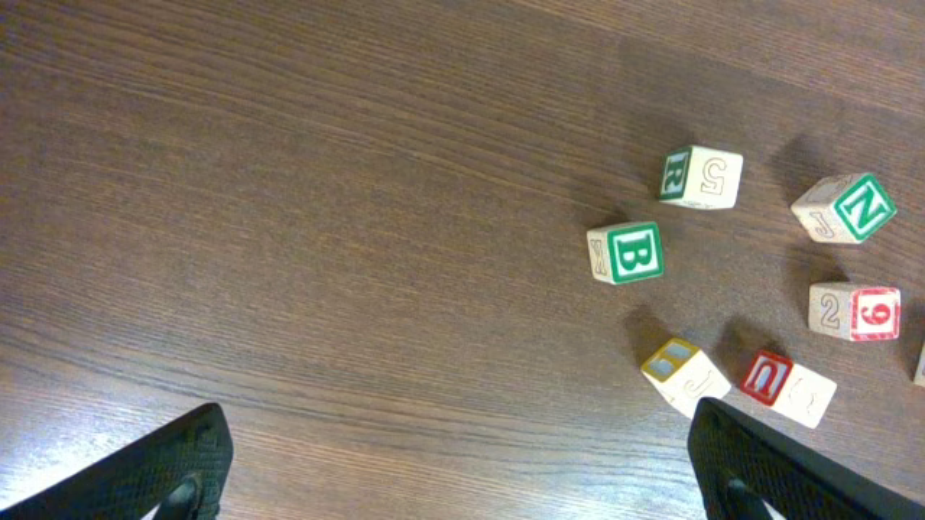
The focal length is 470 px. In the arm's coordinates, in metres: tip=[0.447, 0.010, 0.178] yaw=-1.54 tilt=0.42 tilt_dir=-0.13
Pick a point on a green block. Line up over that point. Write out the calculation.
Green block: at (865, 208)
Going straight down, the gripper lands at: (438, 305)
Error right in the image: about 0.241 m
Error up in the image: about 0.060 m
Image right, in the arm's axes = (cos(yaw), sin(yaw)) = (cos(-1.54), sin(-1.54)) = (0.031, -1.000)
Image up, in the arm's axes = (-sin(yaw), cos(yaw)) = (1.000, 0.031)
Move = error right * image right + error up * image up = 0.241 * (0.031, -1.000) + 0.060 * (1.000, 0.031) = (0.067, -0.239) m
Target = tip + move = (0.447, 0.010) + (0.067, -0.239) = (0.514, -0.229) m
Distance to move = sqrt(0.067^2 + (-0.239)^2) = 0.248 m
Already lined up (within 0.02 m)? 0.248 >= 0.02, so no
